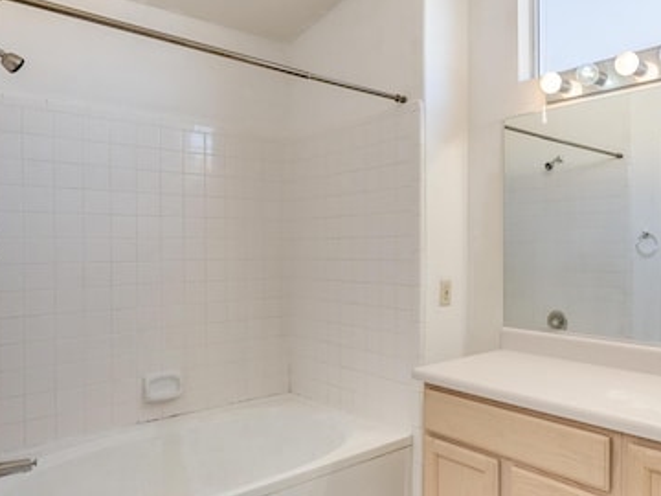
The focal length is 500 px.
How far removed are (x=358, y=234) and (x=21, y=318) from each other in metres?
1.43

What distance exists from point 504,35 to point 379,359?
4.96ft

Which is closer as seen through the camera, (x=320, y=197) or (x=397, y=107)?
(x=397, y=107)

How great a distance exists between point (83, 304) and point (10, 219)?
0.43 metres

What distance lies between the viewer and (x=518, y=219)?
1.97m

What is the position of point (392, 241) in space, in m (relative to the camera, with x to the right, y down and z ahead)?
(0.29, -0.03, 2.19)

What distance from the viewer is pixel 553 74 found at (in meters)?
1.78

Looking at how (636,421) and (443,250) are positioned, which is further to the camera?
(443,250)

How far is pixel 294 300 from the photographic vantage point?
2.89 m

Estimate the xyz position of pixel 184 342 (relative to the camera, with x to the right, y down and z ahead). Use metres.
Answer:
(-0.69, 0.48, 2.67)

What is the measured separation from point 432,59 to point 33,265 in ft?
6.14

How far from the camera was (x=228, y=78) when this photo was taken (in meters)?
2.85

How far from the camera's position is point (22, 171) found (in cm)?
236

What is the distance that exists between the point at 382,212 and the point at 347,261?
356 millimetres

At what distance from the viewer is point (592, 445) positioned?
3.78 ft

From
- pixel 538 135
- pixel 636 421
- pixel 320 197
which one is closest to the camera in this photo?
pixel 636 421

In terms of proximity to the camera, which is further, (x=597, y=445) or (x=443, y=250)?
(x=443, y=250)

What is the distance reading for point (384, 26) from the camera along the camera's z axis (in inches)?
89.8

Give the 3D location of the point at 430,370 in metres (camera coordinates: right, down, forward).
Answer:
(0.36, 0.43, 1.70)

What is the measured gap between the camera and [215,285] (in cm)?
277

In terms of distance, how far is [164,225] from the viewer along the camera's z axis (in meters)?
2.65

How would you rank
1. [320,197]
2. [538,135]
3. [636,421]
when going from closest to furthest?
[636,421] → [538,135] → [320,197]

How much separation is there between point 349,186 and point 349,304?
0.57 m
